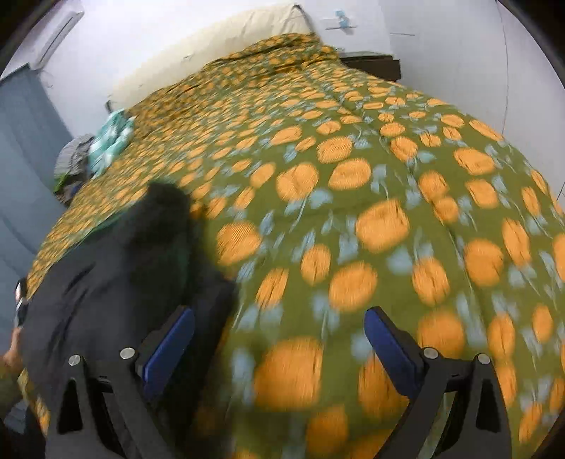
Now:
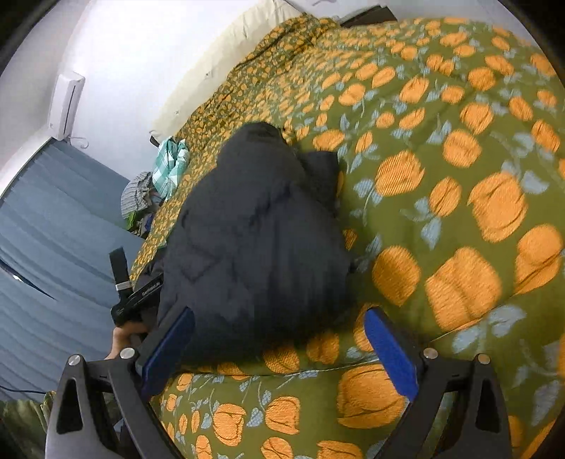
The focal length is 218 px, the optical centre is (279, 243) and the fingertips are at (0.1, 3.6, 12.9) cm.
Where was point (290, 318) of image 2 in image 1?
out of view
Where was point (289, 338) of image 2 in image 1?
out of view
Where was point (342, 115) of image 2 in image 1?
[269, 211]
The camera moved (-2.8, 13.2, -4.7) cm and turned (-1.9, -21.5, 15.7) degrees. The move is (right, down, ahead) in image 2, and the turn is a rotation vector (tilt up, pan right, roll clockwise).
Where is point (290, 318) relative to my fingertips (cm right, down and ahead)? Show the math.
Same point in image 1: out of view, so can't triangulate
Depth ~ 13.1 cm
Right of the camera ~ 0.7 cm
Down from the camera ~ 4.7 cm
Offset = (right, down, depth) - fingertips = (0.7, 4.7, 13.1) - (0.1, 3.6, 12.9) = (0.6, 1.1, 0.2) cm
If I closed now, would that point be between the fingertips? maybe
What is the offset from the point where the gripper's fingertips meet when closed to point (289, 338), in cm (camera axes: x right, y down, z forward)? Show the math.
Same point in image 1: out of view, so can't triangulate
Depth ~ 15.2 cm
Right of the camera ~ 0.8 cm
Down from the camera ~ 7.1 cm
Offset = (right, down, depth) - fingertips = (0.8, 7.1, 15.2) - (0.1, 3.6, 12.9) = (0.7, 3.5, 2.3) cm
If I closed now, would that point be between the fingertips? no
